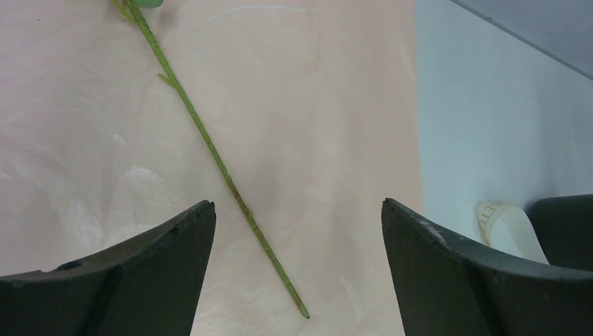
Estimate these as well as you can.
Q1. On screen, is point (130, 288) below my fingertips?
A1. Yes

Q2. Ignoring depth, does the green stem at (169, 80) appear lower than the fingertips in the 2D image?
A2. No

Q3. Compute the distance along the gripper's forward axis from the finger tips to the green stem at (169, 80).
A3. Approx. 4.7 in

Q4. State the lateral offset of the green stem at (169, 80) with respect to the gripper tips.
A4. 3.9 in to the left

